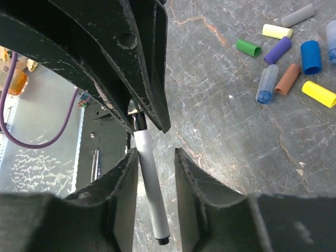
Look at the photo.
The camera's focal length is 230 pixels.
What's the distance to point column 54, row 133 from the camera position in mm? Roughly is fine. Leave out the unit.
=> 482
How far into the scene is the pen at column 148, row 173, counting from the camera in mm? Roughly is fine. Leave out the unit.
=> 137
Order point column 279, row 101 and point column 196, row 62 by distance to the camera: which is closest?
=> point column 279, row 101
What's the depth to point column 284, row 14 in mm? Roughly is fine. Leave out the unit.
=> 271
